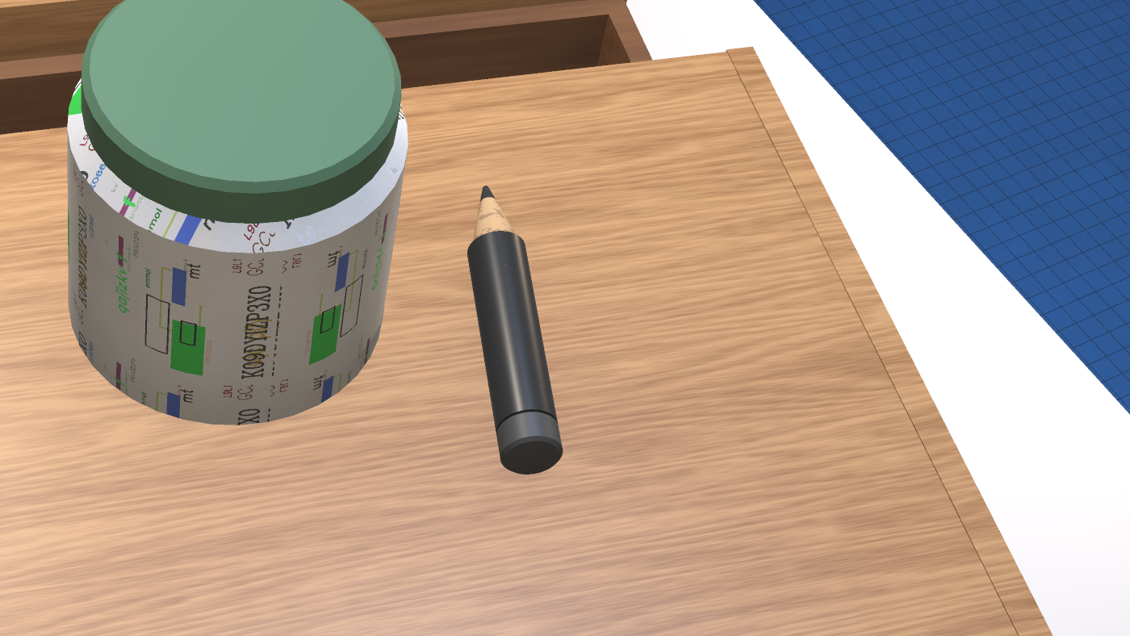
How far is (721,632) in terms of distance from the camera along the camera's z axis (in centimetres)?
63.3

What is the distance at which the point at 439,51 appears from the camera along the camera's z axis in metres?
0.83

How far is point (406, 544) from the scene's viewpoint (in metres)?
0.64

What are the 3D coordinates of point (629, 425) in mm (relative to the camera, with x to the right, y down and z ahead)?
(18, 30, 674)

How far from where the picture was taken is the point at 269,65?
1.992 feet

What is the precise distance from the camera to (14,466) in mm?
633

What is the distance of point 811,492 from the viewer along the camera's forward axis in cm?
66.8

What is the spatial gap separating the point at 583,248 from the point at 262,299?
0.449ft

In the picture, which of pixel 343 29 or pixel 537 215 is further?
pixel 537 215

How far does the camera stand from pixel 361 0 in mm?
808

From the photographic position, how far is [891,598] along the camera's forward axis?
25.54 inches

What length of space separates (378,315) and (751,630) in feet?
0.44

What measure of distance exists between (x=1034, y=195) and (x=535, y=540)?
1717mm

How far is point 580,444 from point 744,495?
4.8 cm

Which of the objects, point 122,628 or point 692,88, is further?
point 692,88

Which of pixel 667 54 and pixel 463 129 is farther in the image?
pixel 667 54

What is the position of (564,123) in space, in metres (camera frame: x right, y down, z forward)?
(0.000, -0.061, 0.748)
